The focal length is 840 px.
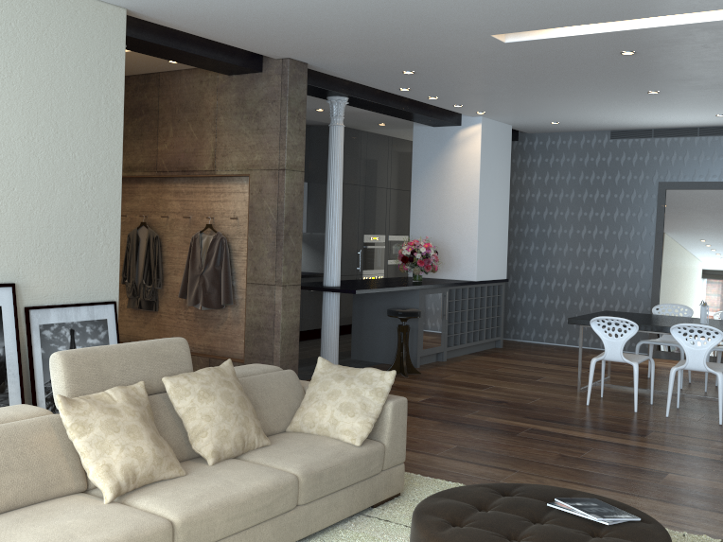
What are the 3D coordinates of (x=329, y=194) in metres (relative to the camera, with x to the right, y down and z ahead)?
(-0.33, -0.79, 8.66)

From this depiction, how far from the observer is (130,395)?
3834 millimetres

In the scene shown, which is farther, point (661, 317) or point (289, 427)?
point (661, 317)

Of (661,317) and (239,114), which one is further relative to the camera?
(661,317)

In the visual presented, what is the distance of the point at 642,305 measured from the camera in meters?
11.2

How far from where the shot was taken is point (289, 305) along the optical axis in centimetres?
738

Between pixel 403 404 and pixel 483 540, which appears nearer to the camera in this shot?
pixel 483 540

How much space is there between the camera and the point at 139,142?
8.24m

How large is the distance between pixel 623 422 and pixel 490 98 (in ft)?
12.5

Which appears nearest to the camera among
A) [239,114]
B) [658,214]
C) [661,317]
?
[239,114]

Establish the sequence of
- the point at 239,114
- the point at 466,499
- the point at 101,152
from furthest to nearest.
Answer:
the point at 239,114 → the point at 101,152 → the point at 466,499

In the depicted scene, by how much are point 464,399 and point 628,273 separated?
14.9 feet

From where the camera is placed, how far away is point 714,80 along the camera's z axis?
25.0 feet

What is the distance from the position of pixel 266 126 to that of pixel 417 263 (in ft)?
10.2

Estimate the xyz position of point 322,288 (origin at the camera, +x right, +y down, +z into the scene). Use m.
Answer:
(-0.40, 0.17, 8.49)

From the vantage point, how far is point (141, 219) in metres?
8.40

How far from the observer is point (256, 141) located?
7409mm

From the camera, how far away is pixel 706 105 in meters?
9.02

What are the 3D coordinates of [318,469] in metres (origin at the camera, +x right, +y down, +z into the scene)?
(-0.21, 0.96, 4.11)

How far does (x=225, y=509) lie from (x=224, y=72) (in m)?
4.81

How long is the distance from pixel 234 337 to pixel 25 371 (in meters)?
2.68

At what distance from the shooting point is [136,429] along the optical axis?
367cm

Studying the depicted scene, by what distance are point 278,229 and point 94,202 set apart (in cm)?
202
